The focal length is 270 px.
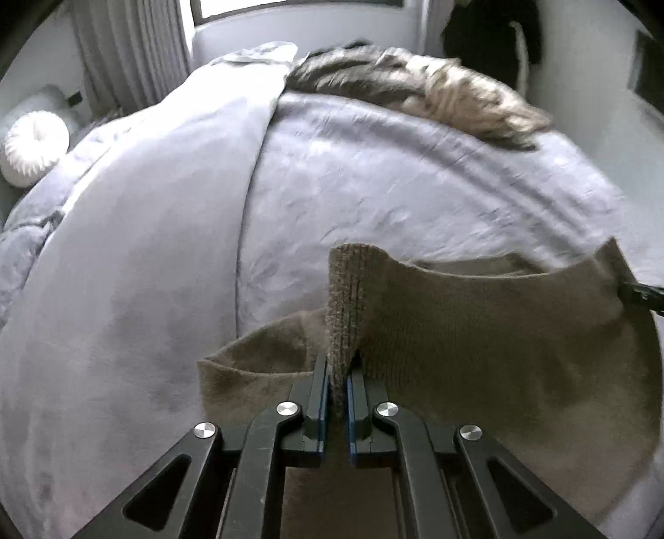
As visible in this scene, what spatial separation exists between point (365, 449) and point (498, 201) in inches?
13.39

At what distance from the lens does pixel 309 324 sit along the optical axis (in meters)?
0.17

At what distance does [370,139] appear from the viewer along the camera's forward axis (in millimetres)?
390

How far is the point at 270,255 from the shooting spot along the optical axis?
0.862 ft

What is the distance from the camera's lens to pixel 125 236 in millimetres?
255

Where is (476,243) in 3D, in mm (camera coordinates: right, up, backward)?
(156, 29, -258)

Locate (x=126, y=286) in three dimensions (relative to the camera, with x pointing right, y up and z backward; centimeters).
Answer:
(-21.4, -1.4, -21.7)

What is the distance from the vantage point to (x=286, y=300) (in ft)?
0.77

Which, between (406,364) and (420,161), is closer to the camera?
(406,364)

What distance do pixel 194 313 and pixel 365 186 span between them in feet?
0.80

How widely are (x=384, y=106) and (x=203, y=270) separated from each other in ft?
1.45

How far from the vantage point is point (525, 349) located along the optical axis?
0.463ft

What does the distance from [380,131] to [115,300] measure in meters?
0.43

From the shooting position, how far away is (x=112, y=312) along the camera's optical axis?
0.20 meters

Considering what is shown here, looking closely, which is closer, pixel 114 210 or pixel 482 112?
pixel 114 210

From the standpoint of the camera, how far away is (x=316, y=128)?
0.44 m

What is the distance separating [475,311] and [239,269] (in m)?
0.21

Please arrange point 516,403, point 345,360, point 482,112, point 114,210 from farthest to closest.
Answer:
point 482,112 → point 114,210 → point 516,403 → point 345,360

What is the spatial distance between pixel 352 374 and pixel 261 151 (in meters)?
0.40

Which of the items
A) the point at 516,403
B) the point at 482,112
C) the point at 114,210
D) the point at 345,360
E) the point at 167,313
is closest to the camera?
the point at 345,360

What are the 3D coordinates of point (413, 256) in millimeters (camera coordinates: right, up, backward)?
(81, 14, -257)

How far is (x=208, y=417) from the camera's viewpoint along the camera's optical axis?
131mm

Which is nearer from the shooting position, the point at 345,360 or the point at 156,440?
the point at 345,360
